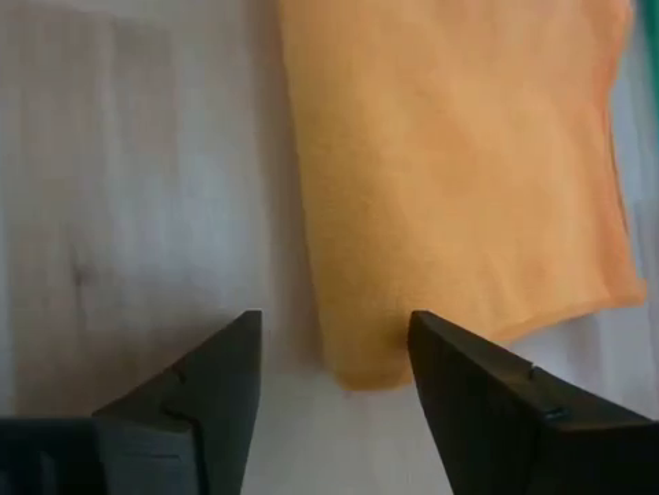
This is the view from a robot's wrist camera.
depth diff the surface at (x=435, y=204) - the surface at (x=453, y=365) (m): 0.055
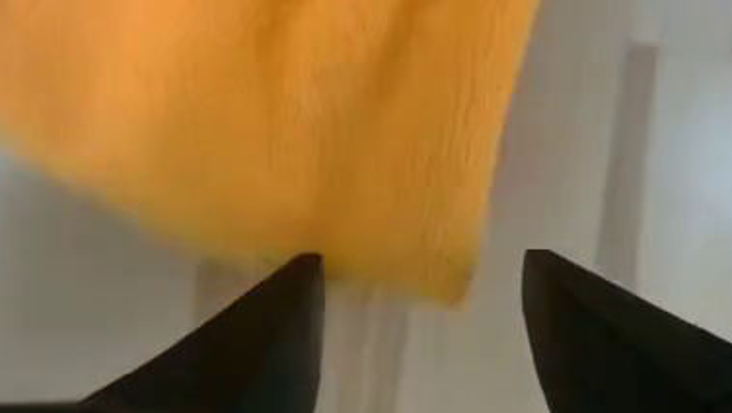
depth diff the surface at (x=468, y=400) - the surface at (x=49, y=254) (m): 0.027
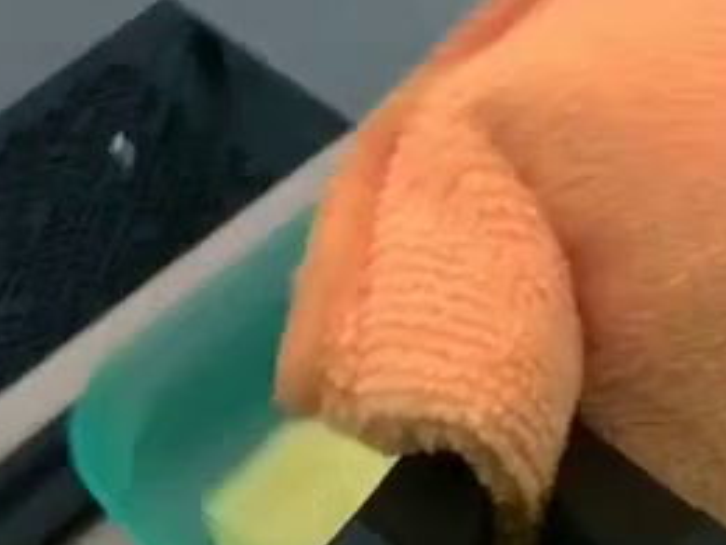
depth diff the surface at (x=143, y=68) - the surface at (x=721, y=20) (m): 0.575
